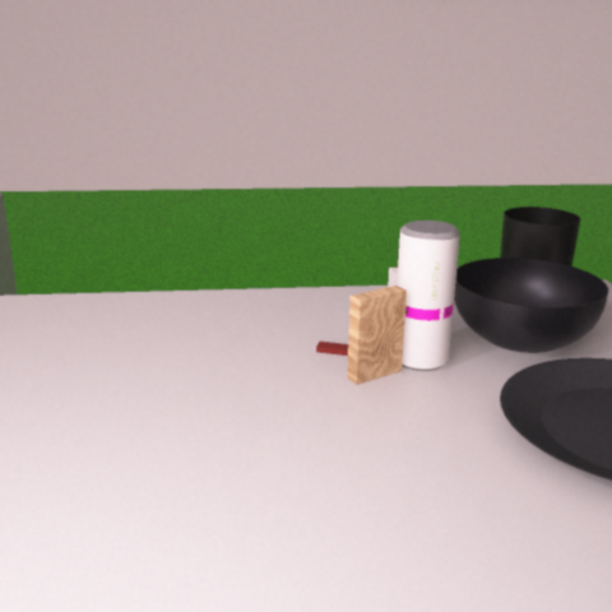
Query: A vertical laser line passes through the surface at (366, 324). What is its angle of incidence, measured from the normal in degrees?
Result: Roughly 90 degrees.
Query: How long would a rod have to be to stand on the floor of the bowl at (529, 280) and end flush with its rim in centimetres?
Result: Roughly 6 cm.
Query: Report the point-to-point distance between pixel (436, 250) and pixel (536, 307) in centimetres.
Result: Roughly 11 cm.
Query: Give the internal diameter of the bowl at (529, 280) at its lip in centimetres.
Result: Roughly 15 cm.
